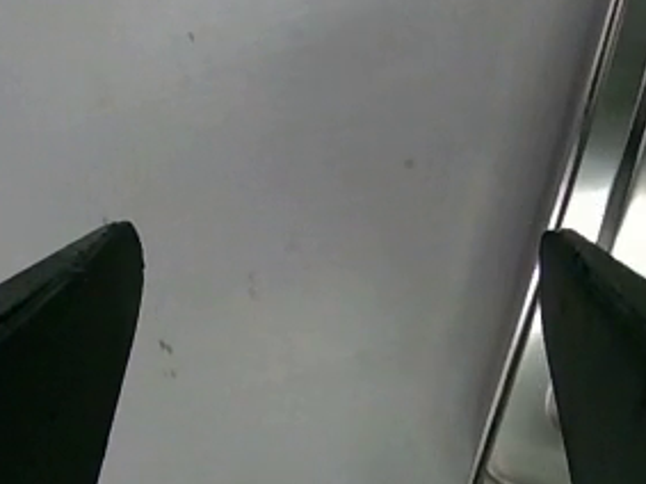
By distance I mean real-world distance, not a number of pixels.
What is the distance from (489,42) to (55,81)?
15.2 centimetres

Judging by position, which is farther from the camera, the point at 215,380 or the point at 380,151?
the point at 215,380

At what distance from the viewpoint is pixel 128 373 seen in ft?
1.12

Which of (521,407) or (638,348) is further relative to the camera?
(521,407)

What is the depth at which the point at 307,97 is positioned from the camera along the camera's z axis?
1.028 feet

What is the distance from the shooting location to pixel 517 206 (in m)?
0.32

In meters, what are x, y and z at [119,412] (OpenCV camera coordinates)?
(-0.075, 0.062, 0.347)

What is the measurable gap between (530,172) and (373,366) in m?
0.09

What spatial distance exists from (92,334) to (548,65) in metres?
0.22

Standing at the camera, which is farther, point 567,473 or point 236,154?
point 567,473

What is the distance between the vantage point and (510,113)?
1.023ft

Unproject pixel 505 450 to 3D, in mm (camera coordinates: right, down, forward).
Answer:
(69, 78, 346)

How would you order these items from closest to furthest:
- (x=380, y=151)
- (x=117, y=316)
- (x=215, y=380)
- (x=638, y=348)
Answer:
(x=638, y=348)
(x=117, y=316)
(x=380, y=151)
(x=215, y=380)

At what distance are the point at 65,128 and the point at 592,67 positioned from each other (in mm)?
182

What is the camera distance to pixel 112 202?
326 mm

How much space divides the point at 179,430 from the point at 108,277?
22.5 centimetres

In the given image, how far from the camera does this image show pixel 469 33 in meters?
0.30

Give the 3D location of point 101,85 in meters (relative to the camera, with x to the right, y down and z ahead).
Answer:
(-0.077, -0.055, 0.315)

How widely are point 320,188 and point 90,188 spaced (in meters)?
0.08

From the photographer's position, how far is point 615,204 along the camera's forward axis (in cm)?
31.9

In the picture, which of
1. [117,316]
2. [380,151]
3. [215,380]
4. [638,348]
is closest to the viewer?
[638,348]

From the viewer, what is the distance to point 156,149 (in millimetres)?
320

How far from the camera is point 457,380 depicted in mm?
340
